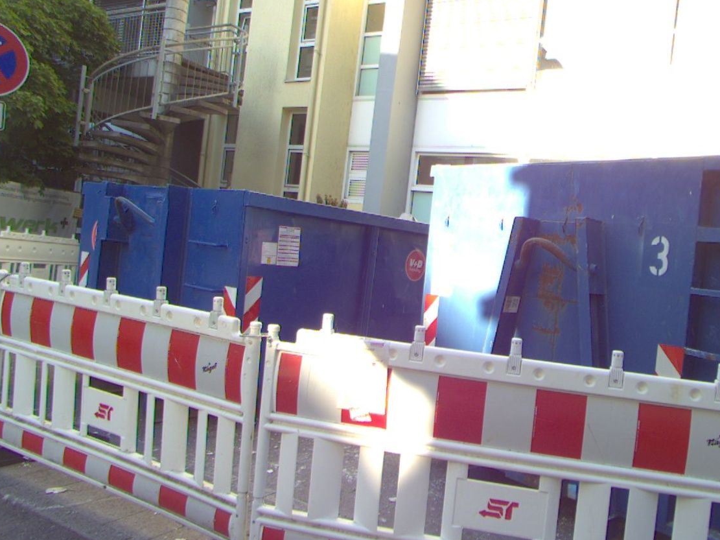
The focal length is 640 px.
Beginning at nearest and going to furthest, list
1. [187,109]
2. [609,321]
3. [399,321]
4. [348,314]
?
[609,321], [348,314], [399,321], [187,109]

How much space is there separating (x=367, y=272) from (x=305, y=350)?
86 cm

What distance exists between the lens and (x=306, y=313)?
5.16 m

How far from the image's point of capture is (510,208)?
401cm

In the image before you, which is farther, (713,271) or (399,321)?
(399,321)

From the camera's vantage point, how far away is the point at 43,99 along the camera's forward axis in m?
10.6

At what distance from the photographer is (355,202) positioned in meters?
13.2

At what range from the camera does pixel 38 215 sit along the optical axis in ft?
40.9

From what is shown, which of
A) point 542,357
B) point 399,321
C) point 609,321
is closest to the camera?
point 609,321

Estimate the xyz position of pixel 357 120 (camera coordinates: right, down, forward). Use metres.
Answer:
(-0.02, -2.93, 13.23)

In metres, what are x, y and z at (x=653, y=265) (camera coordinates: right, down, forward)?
(1.57, -0.02, 3.24)

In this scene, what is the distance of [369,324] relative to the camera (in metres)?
5.71

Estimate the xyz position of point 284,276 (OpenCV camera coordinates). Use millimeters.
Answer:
(-558, 48, 5001)

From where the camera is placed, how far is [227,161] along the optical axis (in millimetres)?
14694

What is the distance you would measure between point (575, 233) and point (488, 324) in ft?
2.79

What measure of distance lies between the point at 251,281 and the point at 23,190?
880 centimetres

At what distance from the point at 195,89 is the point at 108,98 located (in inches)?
121

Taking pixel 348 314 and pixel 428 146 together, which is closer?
pixel 348 314

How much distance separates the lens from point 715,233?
2.98m

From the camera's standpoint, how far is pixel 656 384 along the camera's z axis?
316cm

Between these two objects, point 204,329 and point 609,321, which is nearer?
point 609,321

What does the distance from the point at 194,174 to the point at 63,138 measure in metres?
4.54

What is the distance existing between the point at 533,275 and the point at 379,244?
6.77 feet
